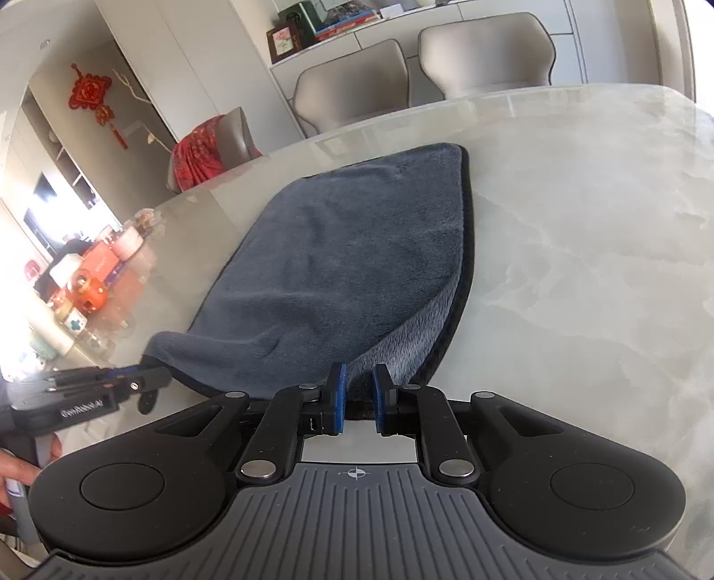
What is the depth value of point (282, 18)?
approx. 115.6 cm
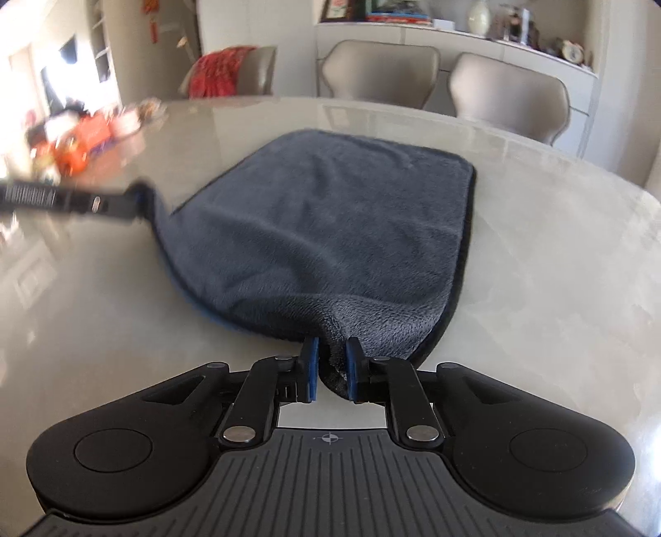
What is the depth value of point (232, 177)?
approx. 34.2 cm
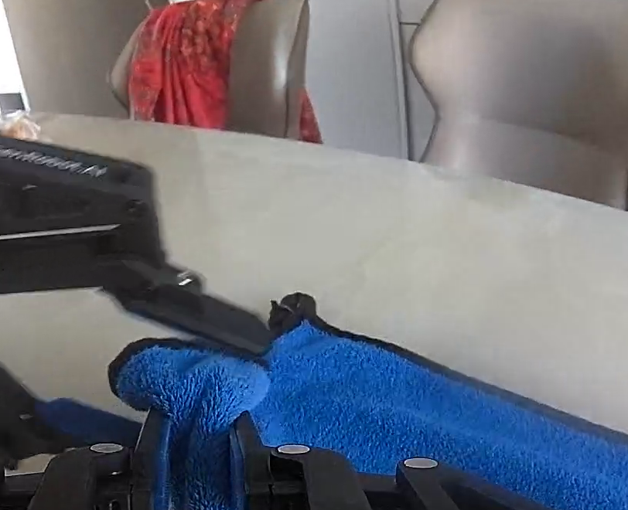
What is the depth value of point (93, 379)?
approx. 29.4 cm
